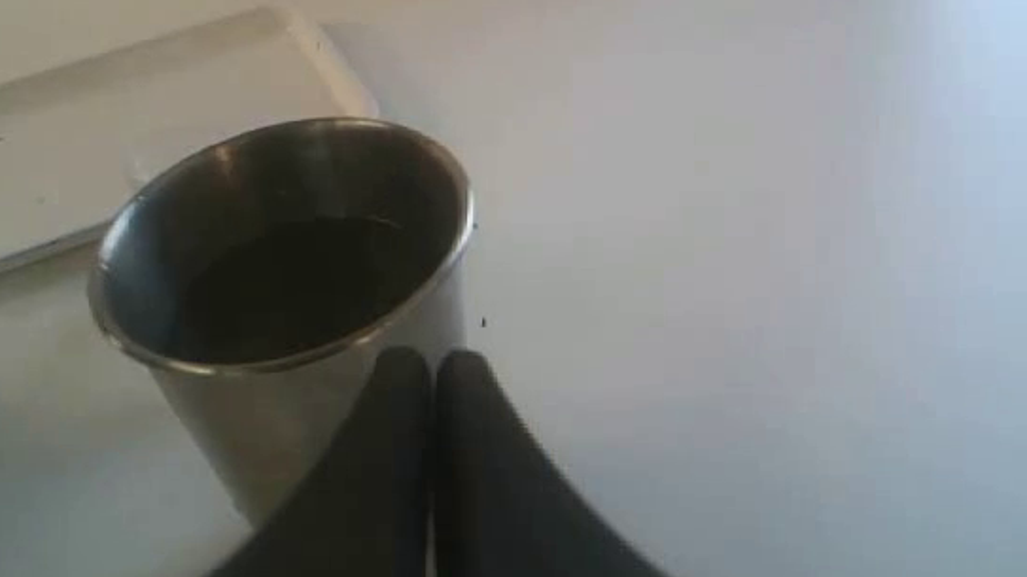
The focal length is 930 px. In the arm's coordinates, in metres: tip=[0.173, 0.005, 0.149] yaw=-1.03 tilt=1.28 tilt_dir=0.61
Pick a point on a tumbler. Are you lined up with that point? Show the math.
Tumbler: pixel (292, 275)
Where the gripper would land if lowered vertically: below the image
Error right in the image ≈ -0.051 m
Error up in the image ≈ 0.119 m
Image right, in the arm's axes = (cos(yaw), sin(yaw)) = (cos(-1.03), sin(-1.03)) = (0.515, -0.857)
Image up, in the arm's axes = (-sin(yaw), cos(yaw)) = (0.857, 0.515)
Move = error right · image right + error up · image up = -0.051 · (0.515, -0.857) + 0.119 · (0.857, 0.515) = (0.076, 0.105) m
New position = tip + move = (0.173, 0.005) + (0.076, 0.105) = (0.249, 0.110) m
Distance to move = √(0.076² + 0.105²) = 0.130 m
Lined up (within 0.02 m)? 0.130 ≥ 0.02, so no
